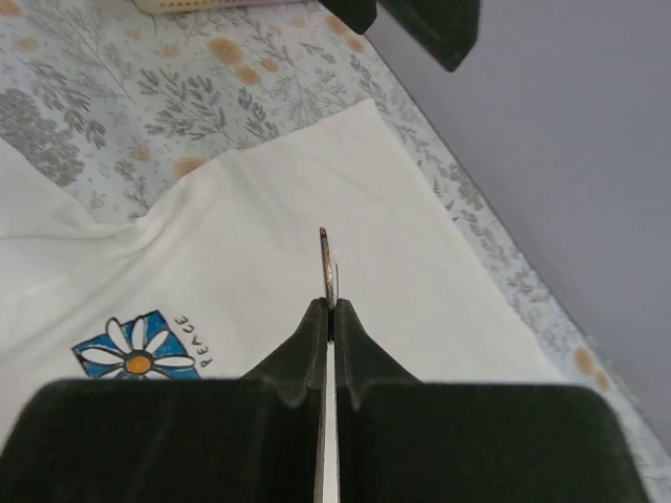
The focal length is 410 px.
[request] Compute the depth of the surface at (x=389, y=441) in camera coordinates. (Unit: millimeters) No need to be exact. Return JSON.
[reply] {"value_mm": 31}
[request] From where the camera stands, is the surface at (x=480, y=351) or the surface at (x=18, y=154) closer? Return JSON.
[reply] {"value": "surface at (x=18, y=154)"}
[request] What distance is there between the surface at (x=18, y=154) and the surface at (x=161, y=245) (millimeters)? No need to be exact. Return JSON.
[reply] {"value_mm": 137}
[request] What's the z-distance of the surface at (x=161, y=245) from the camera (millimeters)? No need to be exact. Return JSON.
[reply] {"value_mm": 374}
